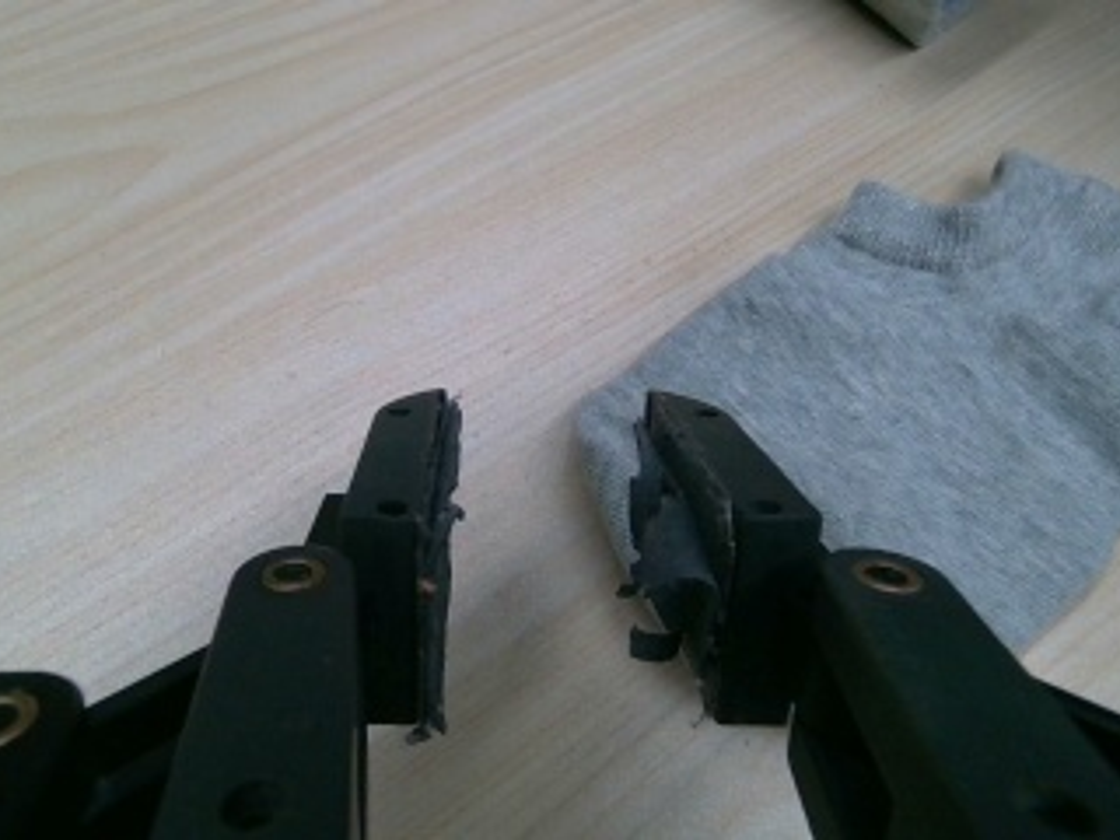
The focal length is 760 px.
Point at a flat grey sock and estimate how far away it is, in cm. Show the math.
Location: (950, 404)
Edge pixels: (789, 250), (1070, 608)
Span in pixels = √((1070 − 789)² + (608 − 250)²) = 455 px
True span ≈ 8.2 cm
Depth = focal length × true span / span in pixels = 760 × 8.2 / 455 = 13.7 cm
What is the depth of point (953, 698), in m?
0.053
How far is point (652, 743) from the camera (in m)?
0.114
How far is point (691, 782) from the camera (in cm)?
11.2
